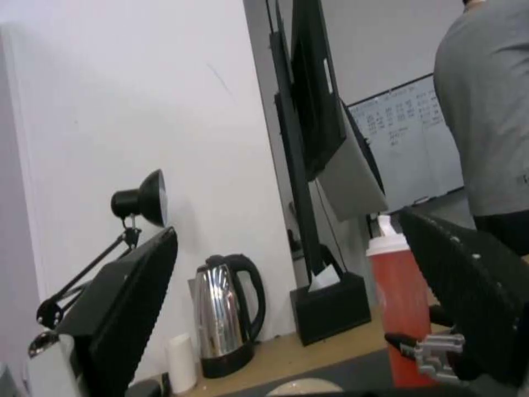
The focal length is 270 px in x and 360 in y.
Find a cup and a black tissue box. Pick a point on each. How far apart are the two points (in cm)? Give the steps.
Cup: at (179, 350), depth ≈ 68.2 cm
Black tissue box: at (335, 309), depth ≈ 73.5 cm
Difference across the image ≈ 41.5 cm
Depth difference = 73.5 − 68.2 = 5.3 cm
Distance = √(difference across the image² + depth difference²) = √(41.5² + 5.3²) = 41.8 cm
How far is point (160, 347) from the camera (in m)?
0.871
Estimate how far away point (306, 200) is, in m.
0.998
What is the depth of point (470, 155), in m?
1.195
